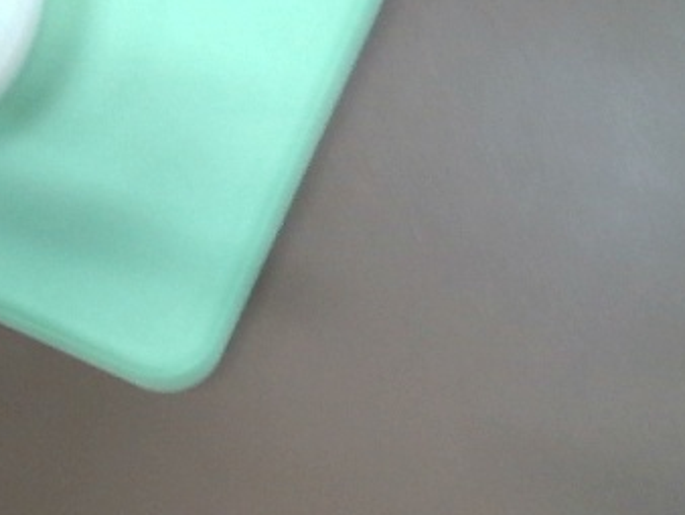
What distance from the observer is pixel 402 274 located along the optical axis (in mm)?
416

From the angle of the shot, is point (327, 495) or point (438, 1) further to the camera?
point (327, 495)

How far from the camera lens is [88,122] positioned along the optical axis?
39.5cm

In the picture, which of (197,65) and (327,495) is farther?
(327,495)

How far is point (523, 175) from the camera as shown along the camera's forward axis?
40.6cm

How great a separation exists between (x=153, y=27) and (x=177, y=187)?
0.267 ft

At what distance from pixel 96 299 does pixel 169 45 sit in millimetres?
140

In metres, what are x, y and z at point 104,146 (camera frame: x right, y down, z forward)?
(-0.124, -0.057, 0.397)

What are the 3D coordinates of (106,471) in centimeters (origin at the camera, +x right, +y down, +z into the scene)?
(-13.5, 12.3, 43.8)

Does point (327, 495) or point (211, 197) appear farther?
point (327, 495)

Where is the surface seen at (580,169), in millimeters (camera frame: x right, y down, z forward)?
(118, -44, 405)

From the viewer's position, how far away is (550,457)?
0.437 meters

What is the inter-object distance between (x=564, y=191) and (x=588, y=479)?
0.159 m

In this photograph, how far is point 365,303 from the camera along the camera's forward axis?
41.9 cm

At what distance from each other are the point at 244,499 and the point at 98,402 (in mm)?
99

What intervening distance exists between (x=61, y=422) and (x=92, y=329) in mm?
60

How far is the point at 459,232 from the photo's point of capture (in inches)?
16.19

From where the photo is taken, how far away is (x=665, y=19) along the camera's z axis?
391 millimetres

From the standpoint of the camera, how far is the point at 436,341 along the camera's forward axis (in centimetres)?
42.3

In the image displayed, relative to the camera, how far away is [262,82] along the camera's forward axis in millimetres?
392

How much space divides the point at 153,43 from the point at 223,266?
119 mm
